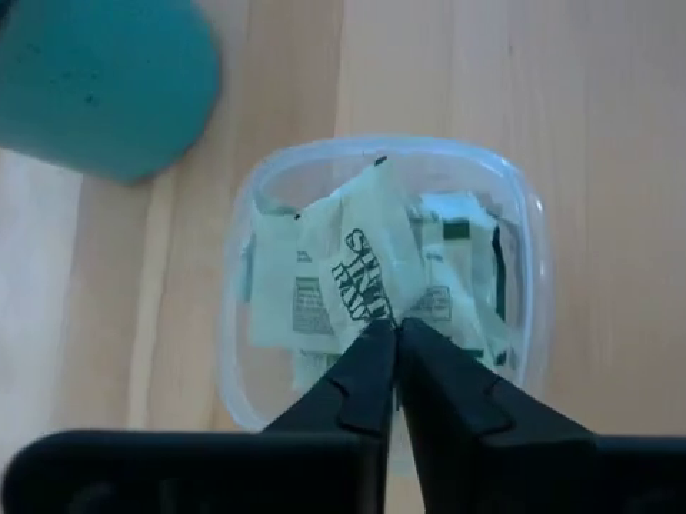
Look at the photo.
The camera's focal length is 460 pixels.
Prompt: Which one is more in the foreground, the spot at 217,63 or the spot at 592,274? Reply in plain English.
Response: The spot at 592,274, I think.

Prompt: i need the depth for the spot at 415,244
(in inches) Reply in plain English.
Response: It's 4.4 inches away.

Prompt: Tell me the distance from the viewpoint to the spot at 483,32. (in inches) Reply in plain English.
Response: It's 6.9 inches away.

